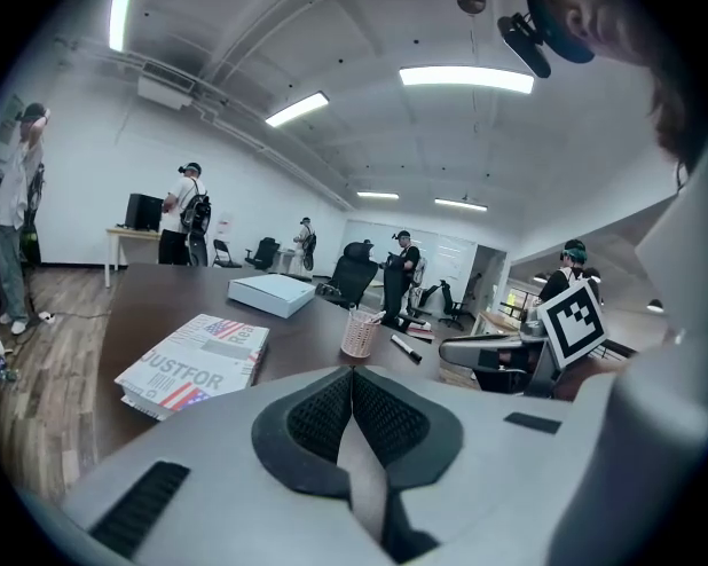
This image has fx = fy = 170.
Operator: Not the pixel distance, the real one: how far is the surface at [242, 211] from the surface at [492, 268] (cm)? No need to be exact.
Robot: The distance is about 658 centimetres.
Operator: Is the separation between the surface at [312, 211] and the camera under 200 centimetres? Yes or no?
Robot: No.
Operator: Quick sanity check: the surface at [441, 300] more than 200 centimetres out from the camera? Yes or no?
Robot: Yes.
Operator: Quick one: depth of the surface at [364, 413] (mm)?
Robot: That's 86 millimetres.
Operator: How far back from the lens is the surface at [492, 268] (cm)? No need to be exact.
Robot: Roughly 429 centimetres from the viewpoint.
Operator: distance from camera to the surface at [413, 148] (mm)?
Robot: That's 3149 millimetres.
